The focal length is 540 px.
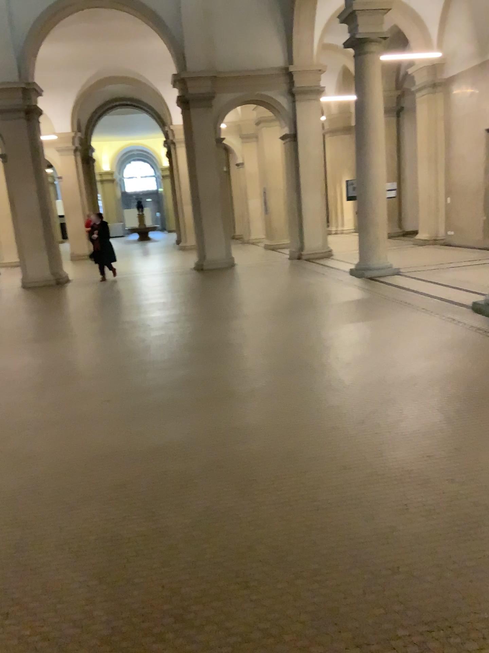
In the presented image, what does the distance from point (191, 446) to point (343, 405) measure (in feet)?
4.03

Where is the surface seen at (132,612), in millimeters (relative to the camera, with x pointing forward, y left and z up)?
(2154, 440, -1160)

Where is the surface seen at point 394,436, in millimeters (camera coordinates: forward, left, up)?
(3527, -983, -758)

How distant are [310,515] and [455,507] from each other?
0.71 metres

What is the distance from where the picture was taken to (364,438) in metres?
3.53

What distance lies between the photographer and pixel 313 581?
7.34 ft

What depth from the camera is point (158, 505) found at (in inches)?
115

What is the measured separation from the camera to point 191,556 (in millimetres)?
2467

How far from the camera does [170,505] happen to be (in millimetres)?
2914

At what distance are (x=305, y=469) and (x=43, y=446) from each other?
1876mm

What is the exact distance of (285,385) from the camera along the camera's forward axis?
15.2 feet

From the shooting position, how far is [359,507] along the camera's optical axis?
108 inches

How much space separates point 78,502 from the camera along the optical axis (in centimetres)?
303

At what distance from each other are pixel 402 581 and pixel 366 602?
0.19 m

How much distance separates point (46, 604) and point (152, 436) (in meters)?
1.64

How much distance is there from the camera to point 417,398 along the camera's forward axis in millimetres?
4133

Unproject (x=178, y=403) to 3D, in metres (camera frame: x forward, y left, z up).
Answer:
(4.41, 0.53, -0.68)
